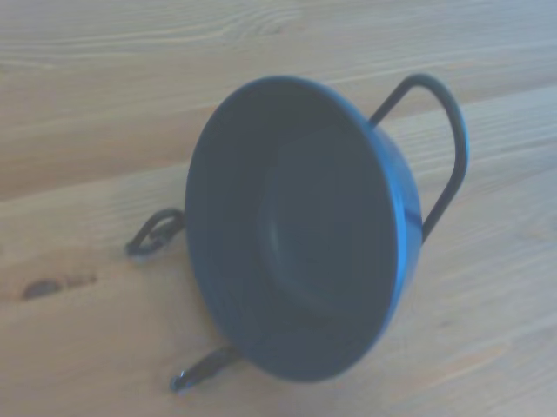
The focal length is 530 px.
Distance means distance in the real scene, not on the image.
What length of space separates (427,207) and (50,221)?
0.22 m

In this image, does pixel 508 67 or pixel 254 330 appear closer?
pixel 254 330

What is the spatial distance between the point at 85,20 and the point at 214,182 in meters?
0.16

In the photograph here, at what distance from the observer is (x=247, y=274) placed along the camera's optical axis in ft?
0.96

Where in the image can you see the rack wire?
(461,162)

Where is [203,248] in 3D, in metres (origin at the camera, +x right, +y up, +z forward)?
(-0.040, -0.020, 0.289)

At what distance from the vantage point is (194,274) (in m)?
0.29

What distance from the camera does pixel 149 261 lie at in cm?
29.8

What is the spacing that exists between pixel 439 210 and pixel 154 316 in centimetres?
18.0

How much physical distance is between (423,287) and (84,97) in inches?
9.27

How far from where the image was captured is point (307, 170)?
0.29 meters

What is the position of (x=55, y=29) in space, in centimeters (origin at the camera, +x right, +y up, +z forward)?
(-14.4, 11.9, 35.2)

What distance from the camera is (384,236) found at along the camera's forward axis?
27.1 centimetres

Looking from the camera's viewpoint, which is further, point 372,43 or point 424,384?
point 372,43

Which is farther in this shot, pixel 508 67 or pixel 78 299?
pixel 508 67

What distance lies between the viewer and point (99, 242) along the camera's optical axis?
299mm

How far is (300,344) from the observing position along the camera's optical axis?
26.6cm

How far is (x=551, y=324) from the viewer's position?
0.31 m
